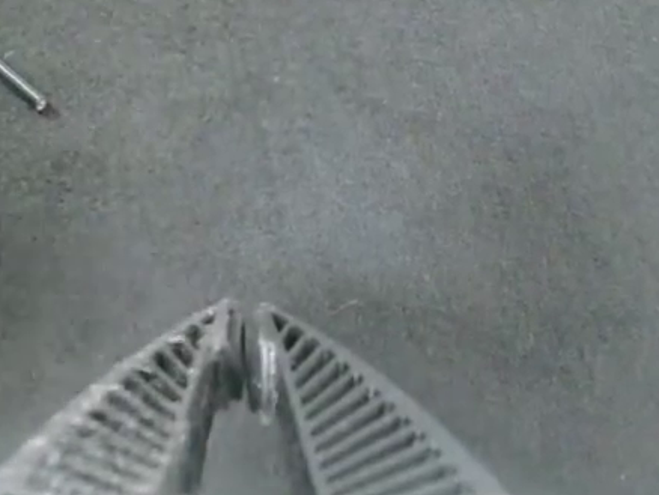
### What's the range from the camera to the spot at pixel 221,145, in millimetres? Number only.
177

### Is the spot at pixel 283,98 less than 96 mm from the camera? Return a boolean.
False

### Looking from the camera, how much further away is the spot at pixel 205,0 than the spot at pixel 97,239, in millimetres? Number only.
26

